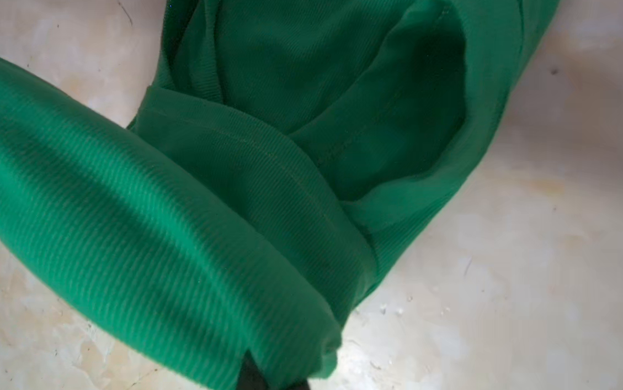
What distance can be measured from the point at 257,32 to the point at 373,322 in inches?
6.61

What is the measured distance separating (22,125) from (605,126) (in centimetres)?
22.8

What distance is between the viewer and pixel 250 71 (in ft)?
0.700

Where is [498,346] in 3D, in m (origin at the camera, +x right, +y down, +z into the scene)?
(0.089, 0.068, 0.198)

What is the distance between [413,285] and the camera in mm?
206

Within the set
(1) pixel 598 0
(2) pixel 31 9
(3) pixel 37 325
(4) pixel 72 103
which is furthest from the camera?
(3) pixel 37 325

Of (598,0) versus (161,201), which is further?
(598,0)

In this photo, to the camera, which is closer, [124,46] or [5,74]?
[5,74]

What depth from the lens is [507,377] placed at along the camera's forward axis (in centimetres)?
19.8

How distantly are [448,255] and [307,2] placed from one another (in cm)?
14.8

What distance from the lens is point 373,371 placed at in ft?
0.709

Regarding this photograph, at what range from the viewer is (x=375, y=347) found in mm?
215

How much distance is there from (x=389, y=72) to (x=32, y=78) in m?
0.155

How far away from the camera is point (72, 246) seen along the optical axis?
92 mm

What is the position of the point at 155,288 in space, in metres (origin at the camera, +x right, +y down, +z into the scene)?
(-0.039, 0.022, 0.091)

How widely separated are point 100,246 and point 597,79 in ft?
0.682

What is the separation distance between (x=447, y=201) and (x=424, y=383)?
9.1 centimetres

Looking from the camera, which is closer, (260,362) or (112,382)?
(260,362)

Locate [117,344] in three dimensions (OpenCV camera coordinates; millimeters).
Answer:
(-146, 104, 272)

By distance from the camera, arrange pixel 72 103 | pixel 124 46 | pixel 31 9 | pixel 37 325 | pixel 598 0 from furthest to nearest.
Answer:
pixel 37 325, pixel 31 9, pixel 124 46, pixel 598 0, pixel 72 103

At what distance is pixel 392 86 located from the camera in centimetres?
19.2

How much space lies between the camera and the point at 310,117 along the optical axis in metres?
0.205

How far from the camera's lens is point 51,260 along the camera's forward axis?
0.093m
